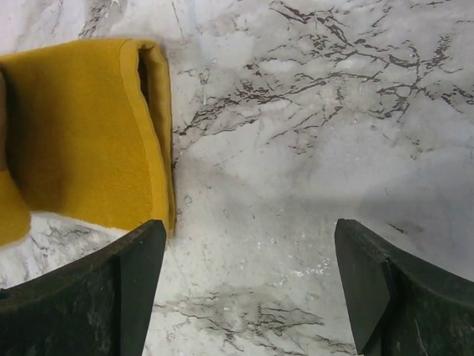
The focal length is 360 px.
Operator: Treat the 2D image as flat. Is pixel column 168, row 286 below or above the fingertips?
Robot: below
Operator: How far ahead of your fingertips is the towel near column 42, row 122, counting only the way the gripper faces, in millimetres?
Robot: 110
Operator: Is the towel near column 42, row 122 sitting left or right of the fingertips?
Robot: left
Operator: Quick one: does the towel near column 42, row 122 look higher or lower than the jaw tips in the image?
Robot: higher
